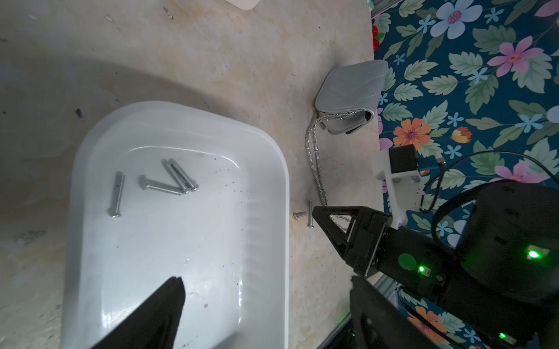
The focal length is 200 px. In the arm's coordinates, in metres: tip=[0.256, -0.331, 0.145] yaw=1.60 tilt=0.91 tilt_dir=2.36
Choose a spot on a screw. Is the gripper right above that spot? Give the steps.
Screw: pixel (177, 167)
Going straight down, the gripper lands at: (180, 242)
Gap right in the picture: about -0.006 m
Gap up in the picture: about 0.068 m
Picture right, in the arm's axes = (cos(yaw), sin(yaw)) = (cos(1.60), sin(1.60)) = (-0.029, 1.000)
Picture up, in the arm's axes = (-sin(yaw), cos(yaw)) = (-1.000, -0.029)
Move = gap right * picture right + gap up * picture up = -0.006 * (-0.029, 1.000) + 0.068 * (-1.000, -0.029) = (-0.068, -0.008) m
Target = tip + move = (0.256, -0.331) + (-0.068, -0.008) = (0.188, -0.339) m
Length of the move = sqrt((-0.068)^2 + (-0.008)^2) = 0.068 m
Lined up (within 0.02 m)? 0.068 >= 0.02, so no
